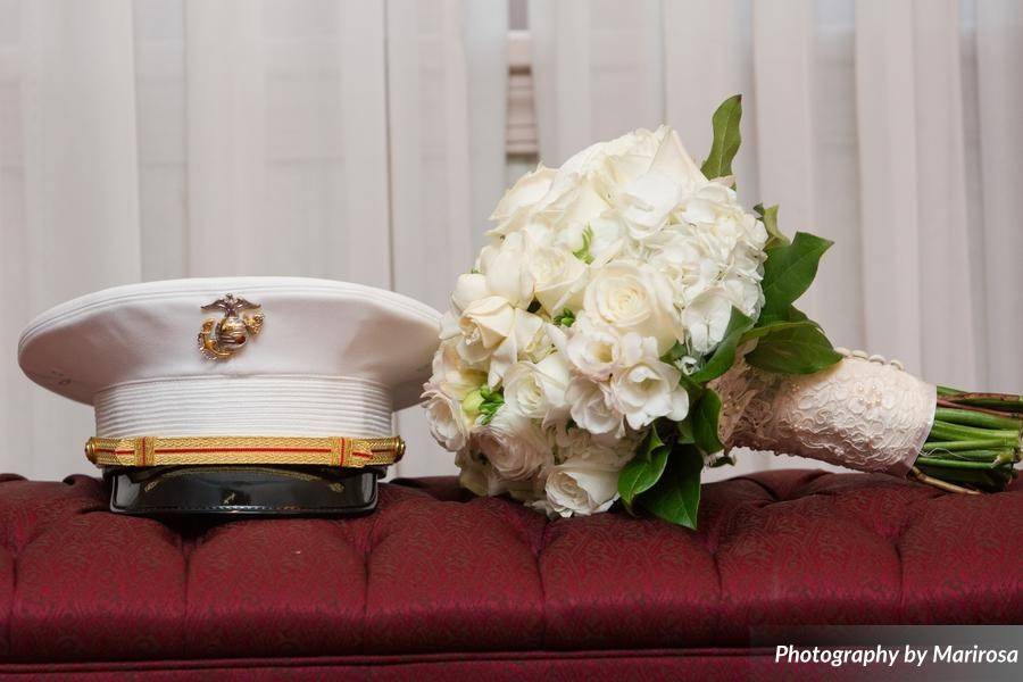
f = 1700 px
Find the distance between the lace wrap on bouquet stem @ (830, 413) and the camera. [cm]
The camera is 106.4 cm from the lace wrap on bouquet stem @ (830, 413).

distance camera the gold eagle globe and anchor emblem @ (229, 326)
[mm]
Approximately 1064 mm.

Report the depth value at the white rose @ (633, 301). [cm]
Somewhere near 96.9 cm.

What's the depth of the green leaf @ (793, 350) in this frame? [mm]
It's about 1030 mm away.

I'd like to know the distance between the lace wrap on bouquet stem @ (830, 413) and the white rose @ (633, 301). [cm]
I get 17.5 cm.

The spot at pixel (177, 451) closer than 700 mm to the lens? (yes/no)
no

